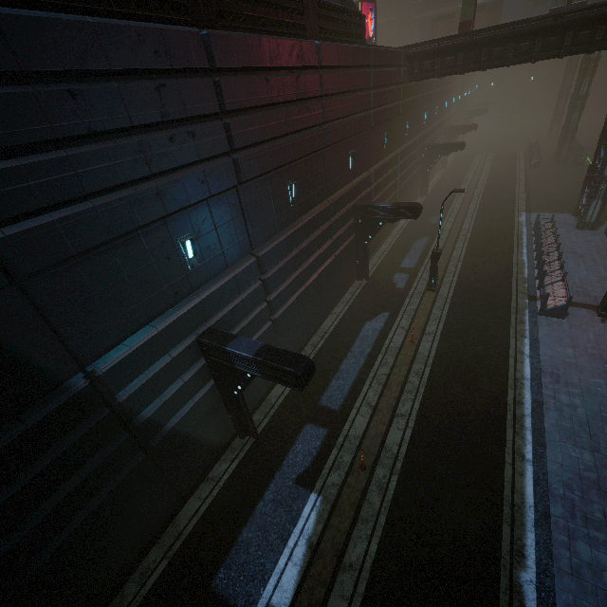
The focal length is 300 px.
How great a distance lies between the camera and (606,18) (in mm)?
15602

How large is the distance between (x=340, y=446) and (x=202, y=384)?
5252mm

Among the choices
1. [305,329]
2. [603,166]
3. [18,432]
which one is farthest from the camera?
[603,166]

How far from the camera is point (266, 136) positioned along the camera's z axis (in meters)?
9.91

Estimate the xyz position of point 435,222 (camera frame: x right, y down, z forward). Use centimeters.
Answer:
(1128, -691, 2588)

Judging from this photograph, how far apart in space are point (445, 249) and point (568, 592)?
18316 mm

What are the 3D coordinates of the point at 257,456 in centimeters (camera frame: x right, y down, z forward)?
(-163, 543, 1077)

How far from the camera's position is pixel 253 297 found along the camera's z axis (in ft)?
35.5

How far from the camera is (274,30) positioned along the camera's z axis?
33.2ft

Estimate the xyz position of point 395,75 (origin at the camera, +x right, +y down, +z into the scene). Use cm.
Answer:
(589, -1453, 1933)

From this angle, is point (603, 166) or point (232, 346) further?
point (603, 166)

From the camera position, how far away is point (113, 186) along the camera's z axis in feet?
20.4

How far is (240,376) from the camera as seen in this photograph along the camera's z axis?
909 centimetres

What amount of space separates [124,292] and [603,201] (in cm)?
2777

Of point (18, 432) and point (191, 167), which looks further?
point (191, 167)

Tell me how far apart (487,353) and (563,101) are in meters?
50.5

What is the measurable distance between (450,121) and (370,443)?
149 feet

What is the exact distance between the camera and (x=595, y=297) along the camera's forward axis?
50.0 feet

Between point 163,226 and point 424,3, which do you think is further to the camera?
point 424,3

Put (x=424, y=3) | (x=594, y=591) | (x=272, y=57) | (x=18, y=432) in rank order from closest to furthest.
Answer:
(x=18, y=432)
(x=594, y=591)
(x=272, y=57)
(x=424, y=3)

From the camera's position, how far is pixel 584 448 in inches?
374

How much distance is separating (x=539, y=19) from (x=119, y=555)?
29968mm

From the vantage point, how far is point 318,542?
27.8 ft
